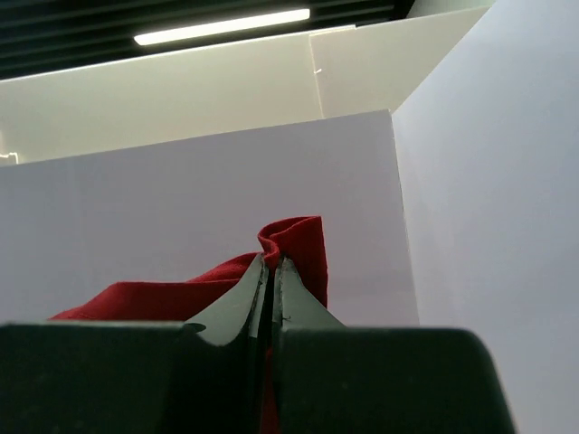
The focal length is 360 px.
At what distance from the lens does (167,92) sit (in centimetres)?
98.8

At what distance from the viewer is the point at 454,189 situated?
62.3cm

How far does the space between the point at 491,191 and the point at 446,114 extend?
0.18 meters

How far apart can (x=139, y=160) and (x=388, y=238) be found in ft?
2.13

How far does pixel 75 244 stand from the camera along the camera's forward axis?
89.6cm

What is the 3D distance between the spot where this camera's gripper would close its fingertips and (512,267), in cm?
46.2

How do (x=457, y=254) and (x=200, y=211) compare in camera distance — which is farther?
(x=200, y=211)

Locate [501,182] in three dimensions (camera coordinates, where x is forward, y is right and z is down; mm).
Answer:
(490, 296, -56)

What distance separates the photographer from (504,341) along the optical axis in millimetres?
518

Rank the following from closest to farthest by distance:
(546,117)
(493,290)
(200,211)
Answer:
1. (546,117)
2. (493,290)
3. (200,211)

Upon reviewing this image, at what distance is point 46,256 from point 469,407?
3.548 ft

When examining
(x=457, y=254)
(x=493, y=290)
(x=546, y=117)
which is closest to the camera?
(x=546, y=117)

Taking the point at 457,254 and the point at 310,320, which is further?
the point at 457,254

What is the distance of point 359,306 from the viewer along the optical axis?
0.88m

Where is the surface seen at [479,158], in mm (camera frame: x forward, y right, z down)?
(537, 289, -98)

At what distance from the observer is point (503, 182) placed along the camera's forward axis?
486 mm

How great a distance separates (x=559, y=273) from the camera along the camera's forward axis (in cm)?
40.4

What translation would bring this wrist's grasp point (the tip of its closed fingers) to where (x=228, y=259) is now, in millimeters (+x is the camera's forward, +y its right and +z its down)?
(730, -146, 74)

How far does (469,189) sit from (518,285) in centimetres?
17.2

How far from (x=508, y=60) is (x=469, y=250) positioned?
29.6 centimetres

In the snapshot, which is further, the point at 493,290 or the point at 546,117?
the point at 493,290

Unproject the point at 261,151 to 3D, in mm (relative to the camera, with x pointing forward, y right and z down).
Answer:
(875, -71, -175)

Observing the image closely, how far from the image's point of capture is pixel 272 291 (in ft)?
0.35

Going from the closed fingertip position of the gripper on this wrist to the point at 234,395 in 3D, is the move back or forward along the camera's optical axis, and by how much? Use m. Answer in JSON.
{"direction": "back", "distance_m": 0.091}

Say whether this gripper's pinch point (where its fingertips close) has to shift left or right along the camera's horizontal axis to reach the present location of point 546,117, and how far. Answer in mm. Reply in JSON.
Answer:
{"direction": "right", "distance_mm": 298}

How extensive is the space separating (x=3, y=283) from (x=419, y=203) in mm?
1054

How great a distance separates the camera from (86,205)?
2.933 ft
